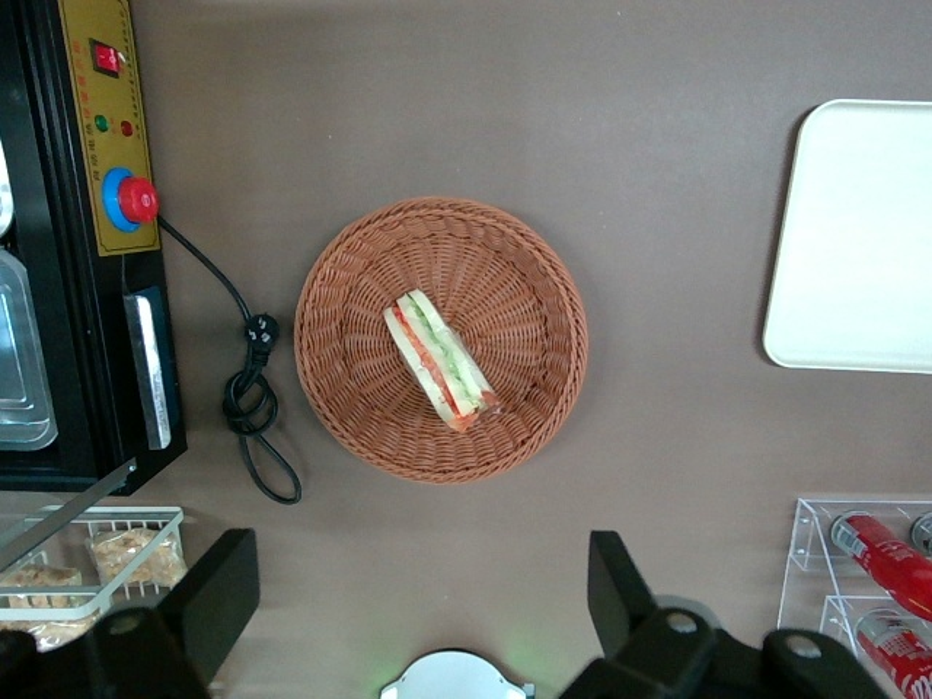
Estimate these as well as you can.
Query: If a claw at its widest opening fit the basket at pixel (503, 290) with no room to spare, could it pick up the sandwich?
(a) yes (b) no
Result: a
Query: If both were moved onto an empty tray, which would take up less of its surface, the basket at pixel (503, 290) or the sandwich?
(a) the sandwich (b) the basket
Result: a
